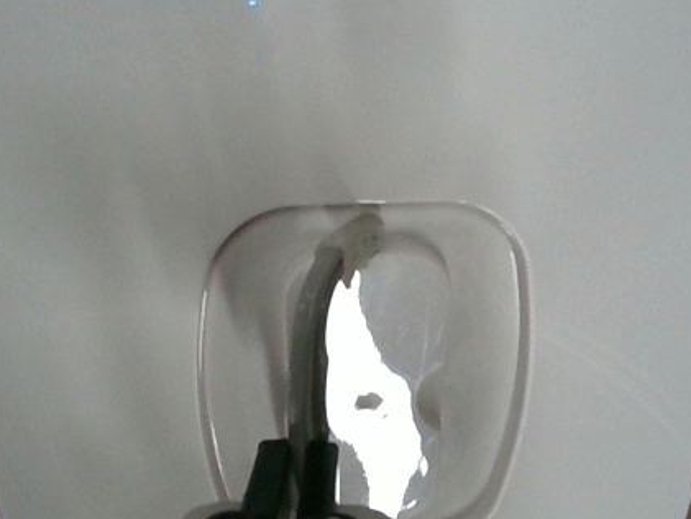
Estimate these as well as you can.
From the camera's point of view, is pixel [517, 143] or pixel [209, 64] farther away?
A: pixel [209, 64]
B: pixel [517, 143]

B

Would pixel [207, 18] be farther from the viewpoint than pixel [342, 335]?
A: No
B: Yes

A

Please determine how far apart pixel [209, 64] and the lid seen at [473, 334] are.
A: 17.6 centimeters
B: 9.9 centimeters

A

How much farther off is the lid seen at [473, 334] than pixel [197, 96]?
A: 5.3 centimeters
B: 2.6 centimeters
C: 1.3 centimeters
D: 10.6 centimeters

A

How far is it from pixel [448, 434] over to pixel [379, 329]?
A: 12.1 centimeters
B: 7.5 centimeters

B

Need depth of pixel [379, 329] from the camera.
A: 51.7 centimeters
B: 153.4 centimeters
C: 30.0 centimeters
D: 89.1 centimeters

C

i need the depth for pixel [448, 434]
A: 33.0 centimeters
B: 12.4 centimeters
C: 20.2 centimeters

A

